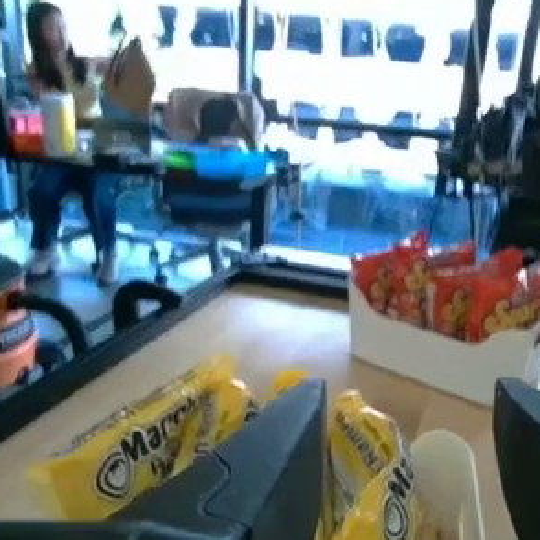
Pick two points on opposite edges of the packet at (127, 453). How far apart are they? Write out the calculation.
Physical size ≈ 10.4 cm
Endpoints: (43, 507), (221, 394)
Size in pixels = √((221 - 43)² + (507 - 394)²) = 211 px
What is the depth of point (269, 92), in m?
3.296
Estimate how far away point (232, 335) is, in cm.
64.1
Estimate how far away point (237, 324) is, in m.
0.676
